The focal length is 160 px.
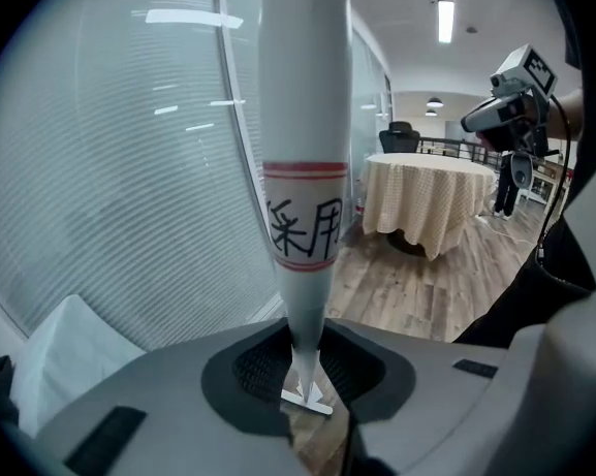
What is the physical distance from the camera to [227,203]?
23.80 inches

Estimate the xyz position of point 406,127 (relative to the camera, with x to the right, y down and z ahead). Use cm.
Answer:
(125.9, -132.0, 138.2)

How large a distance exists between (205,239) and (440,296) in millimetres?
1365

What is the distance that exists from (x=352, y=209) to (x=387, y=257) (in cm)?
68.5

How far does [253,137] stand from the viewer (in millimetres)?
606

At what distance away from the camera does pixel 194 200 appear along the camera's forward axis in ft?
1.630

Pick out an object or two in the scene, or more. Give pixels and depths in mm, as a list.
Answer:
- white handle (303, 188): 46 mm

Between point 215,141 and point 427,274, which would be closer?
point 215,141

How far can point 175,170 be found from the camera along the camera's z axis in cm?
41.8

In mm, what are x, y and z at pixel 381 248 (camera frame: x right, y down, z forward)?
(759, 92, 1305)

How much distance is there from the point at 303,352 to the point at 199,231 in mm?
589

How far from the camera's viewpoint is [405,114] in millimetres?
3076

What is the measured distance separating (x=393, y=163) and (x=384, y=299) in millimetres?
850

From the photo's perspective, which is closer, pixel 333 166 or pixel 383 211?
pixel 333 166

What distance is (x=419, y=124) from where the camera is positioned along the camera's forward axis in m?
3.304

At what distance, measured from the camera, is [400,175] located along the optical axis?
0.774m

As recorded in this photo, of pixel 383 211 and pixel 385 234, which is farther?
pixel 385 234

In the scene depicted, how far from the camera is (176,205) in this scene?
449 millimetres
